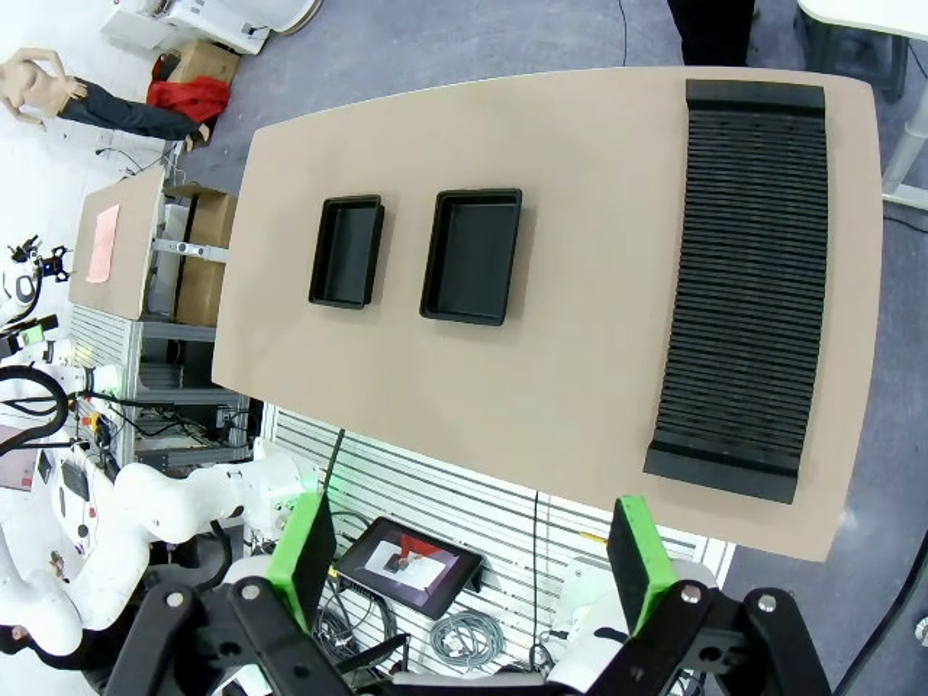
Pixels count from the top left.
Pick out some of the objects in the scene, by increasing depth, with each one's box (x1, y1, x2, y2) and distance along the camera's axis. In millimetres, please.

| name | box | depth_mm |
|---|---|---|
| black ribbed rack | [645, 80, 828, 503] | 526 |
| black plastic tray | [420, 188, 522, 326] | 744 |
| coiled gray cable | [429, 610, 505, 670] | 854 |
| black tablet | [335, 516, 483, 619] | 858 |
| black plastic tray | [309, 196, 384, 309] | 876 |
| white table | [262, 405, 735, 676] | 1011 |
| pink paper sheet | [86, 204, 120, 284] | 1950 |
| cardboard box | [175, 191, 238, 328] | 2063 |
| cardboard box | [168, 41, 241, 84] | 2455 |
| red cloth | [146, 77, 229, 123] | 2531 |

